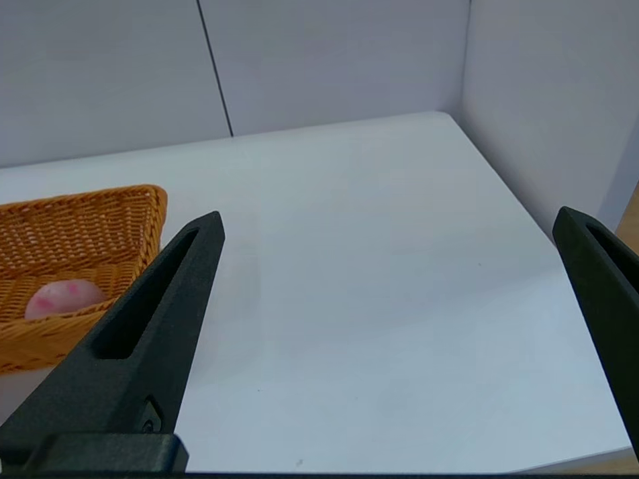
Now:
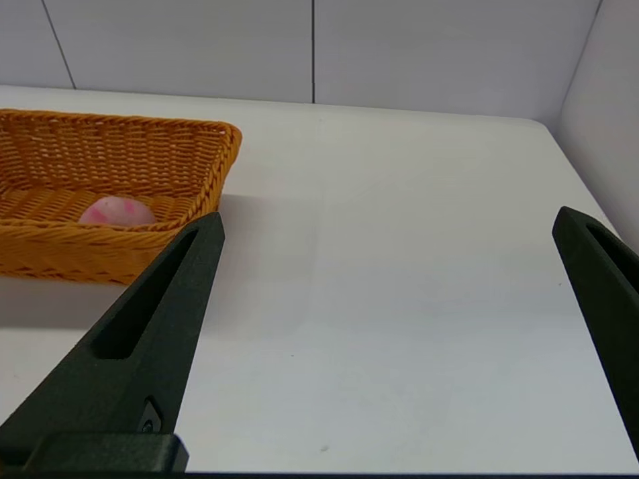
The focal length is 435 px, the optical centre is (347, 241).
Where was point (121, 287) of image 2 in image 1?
hidden
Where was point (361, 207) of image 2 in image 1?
[293, 232]
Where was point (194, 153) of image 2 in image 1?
[124, 218]
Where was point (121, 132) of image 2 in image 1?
[48, 214]
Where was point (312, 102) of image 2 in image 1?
[229, 135]
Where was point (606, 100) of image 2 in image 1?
[491, 86]
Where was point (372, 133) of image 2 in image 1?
[293, 155]
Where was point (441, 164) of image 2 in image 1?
[360, 173]
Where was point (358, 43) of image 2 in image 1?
[260, 73]
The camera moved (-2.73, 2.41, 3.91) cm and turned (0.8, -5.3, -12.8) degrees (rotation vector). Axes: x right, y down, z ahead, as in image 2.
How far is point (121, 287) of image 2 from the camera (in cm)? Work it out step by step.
In image 1: hidden, so can't triangulate
Depth by eye ≈ 35.2 cm
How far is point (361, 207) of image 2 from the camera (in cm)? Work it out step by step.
In image 1: (293, 232)
Lens distortion: small
With the camera's turn undone = (293, 232) rotated by (-0.8, 5.3, 12.8) degrees = (336, 231)
Parallax in x = 336 − 361 = -25 px
Pixels from centre = 336 − 347 = -11 px
Depth = (focal length × move right − pixels from centre × move ahead) / parallax = (435 × (-2.73) − (-11) × 3.91) / (-25) = (-1187.55 − (-43.01)) / (-25) = -1144.54 / (-25) = 45.8 cm
